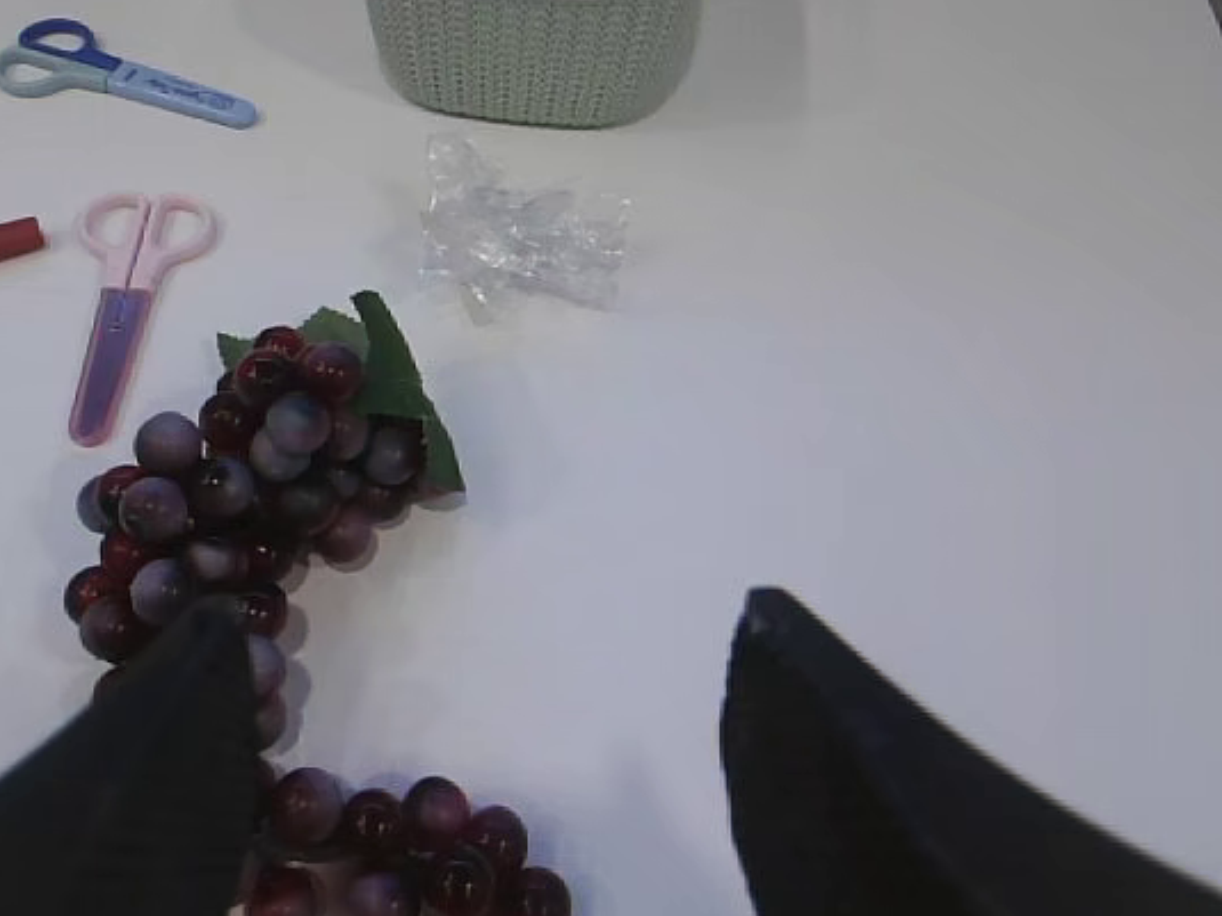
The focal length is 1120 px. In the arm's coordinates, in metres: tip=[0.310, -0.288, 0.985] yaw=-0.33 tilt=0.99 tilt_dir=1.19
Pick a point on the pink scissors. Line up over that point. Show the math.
Pink scissors: at (138, 261)
Spot straight below the gripper: (417, 899)
Gap right in the picture ≈ -0.113 m
Gap up in the picture ≈ 0.239 m
Picture right, in the arm's axes = (cos(yaw), sin(yaw)) = (cos(-0.33), sin(-0.33)) = (0.946, -0.324)
Picture up, in the arm's axes = (-sin(yaw), cos(yaw)) = (0.324, 0.946)
Move = gap right × picture right + gap up × picture up = -0.113 × (0.946, -0.324) + 0.239 × (0.324, 0.946) = (-0.029, 0.263) m
Goal = tip + move = (0.310, -0.288) + (-0.029, 0.263) = (0.281, -0.025) m
Distance to move = √((-0.029)² + 0.263²) = 0.265 m
Lined up before the move (within 0.02 m)? 0.265 ≥ 0.02, so no
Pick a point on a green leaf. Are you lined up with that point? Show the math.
Green leaf: at (224, 339)
Spot straight below the gripper: (417, 899)
Gap right in the picture ≈ -0.073 m
Gap up in the picture ≈ 0.196 m
Picture right, in the arm's axes = (cos(yaw), sin(yaw)) = (cos(-0.33), sin(-0.33)) = (0.946, -0.324)
Picture up, in the arm's axes = (-sin(yaw), cos(yaw)) = (0.324, 0.946)
Move = gap right × picture right + gap up × picture up = -0.073 × (0.946, -0.324) + 0.196 × (0.324, 0.946) = (-0.006, 0.209) m
Goal = tip + move = (0.310, -0.288) + (-0.006, 0.209) = (0.304, -0.079) m
Distance to move = √((-0.006)² + 0.209²) = 0.209 m
Lined up (within 0.02 m)? 0.209 ≥ 0.02, so no
